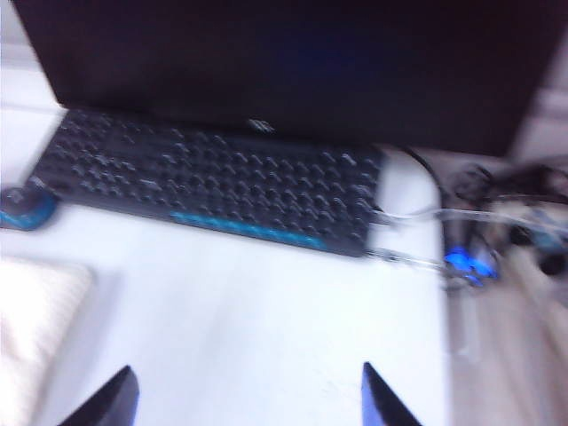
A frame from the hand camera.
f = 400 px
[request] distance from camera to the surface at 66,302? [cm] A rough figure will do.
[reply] 38 cm
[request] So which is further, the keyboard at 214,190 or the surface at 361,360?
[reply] the keyboard at 214,190
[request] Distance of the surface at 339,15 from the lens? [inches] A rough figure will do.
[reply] 14 in
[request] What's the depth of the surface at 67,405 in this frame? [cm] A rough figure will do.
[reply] 35 cm
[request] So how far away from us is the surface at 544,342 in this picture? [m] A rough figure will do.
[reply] 0.44 m
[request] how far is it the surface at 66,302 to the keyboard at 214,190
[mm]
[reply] 190 mm
